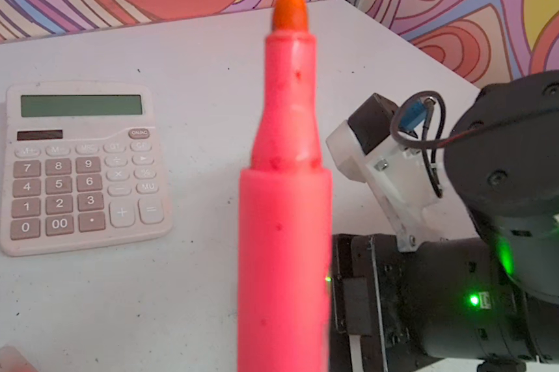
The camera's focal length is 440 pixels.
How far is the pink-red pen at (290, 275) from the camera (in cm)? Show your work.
True span ~ 1.4 cm
Edges: (238, 275), (328, 276)
Span in the image = sqrt((328 - 238)**2 + (276 - 275)**2) = 90 px
Depth = focal length * true span / span in the image = 440 * 1.4 / 90 = 6.8 cm
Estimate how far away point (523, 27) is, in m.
0.669
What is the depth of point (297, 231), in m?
0.066
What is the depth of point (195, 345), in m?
0.291
